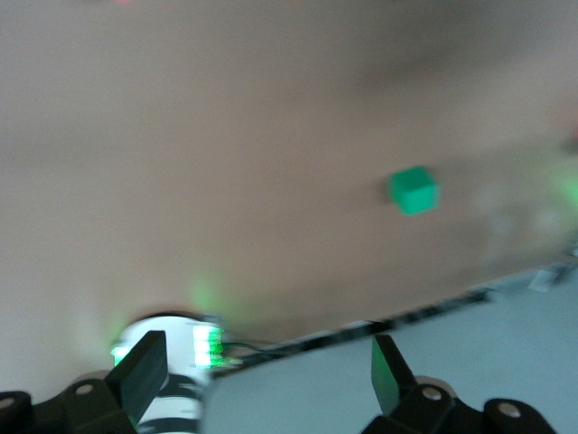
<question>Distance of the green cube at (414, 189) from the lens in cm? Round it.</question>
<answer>52 cm</answer>
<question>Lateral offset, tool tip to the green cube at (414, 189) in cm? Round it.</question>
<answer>right 19 cm</answer>
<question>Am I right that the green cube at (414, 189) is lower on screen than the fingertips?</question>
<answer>no</answer>
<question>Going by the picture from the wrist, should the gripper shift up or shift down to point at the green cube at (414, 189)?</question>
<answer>up</answer>
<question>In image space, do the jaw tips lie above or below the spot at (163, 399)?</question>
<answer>above</answer>
